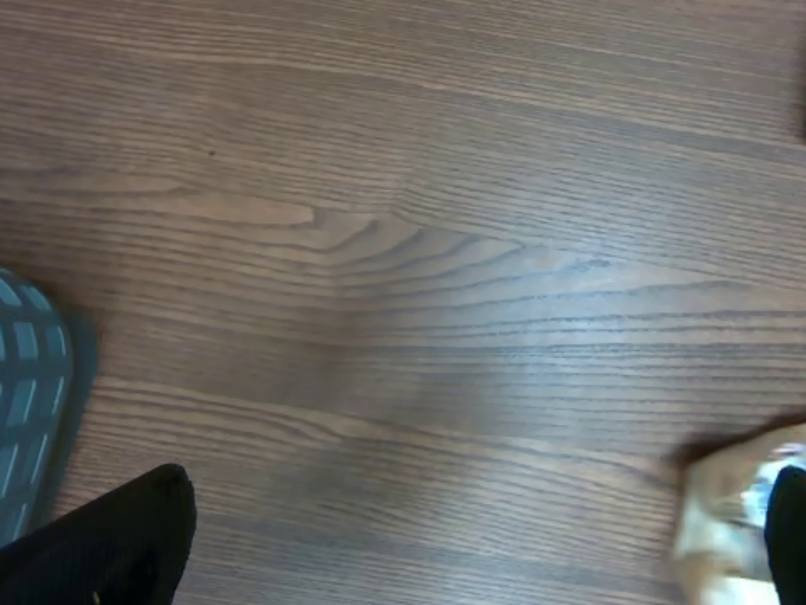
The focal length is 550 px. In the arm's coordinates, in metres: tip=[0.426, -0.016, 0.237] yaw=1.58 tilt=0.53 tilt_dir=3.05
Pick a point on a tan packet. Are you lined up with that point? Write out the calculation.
Tan packet: at (719, 548)
Where the gripper would land: (450, 388)
Offset right in the picture ≈ 0.169 m
Offset up in the picture ≈ -0.100 m
Picture right, in the arm's axes = (cos(yaw), sin(yaw)) = (cos(1.58), sin(1.58)) = (-0.009, 1.000)
Picture up, in the arm's axes = (-sin(yaw), cos(yaw)) = (-1.000, -0.009)
Move = offset right × picture right + offset up × picture up = 0.169 × (-0.009, 1.000) + (-0.100) × (-1.000, -0.009) = (0.098, 0.170) m
Target = tip + move = (0.426, -0.016) + (0.098, 0.170) = (0.524, 0.154) m
Distance to move = √(0.098² + 0.170²) = 0.196 m
Lined up (within 0.02 m)? 0.196 ≥ 0.02, so no
